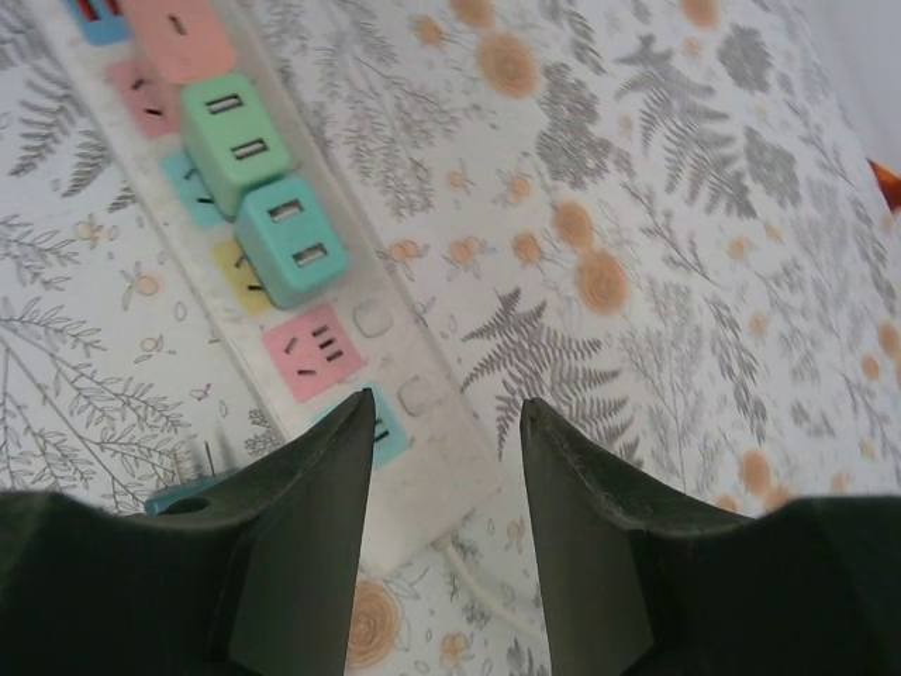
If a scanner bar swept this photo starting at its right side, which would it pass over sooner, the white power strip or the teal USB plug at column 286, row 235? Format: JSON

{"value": "the white power strip"}

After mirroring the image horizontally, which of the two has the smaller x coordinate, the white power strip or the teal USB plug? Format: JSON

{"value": "the white power strip"}

